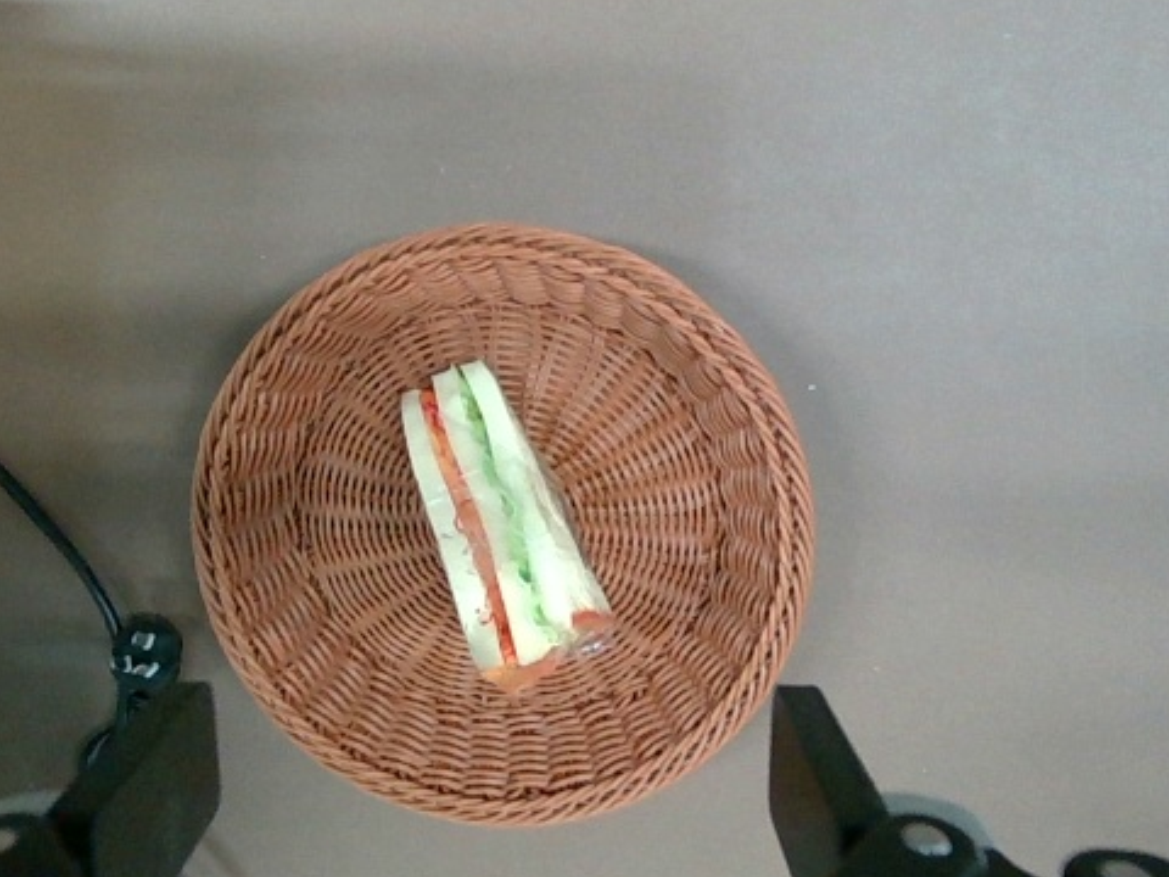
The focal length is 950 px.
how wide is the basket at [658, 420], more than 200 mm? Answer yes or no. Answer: yes
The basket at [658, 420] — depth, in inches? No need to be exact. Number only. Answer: 18
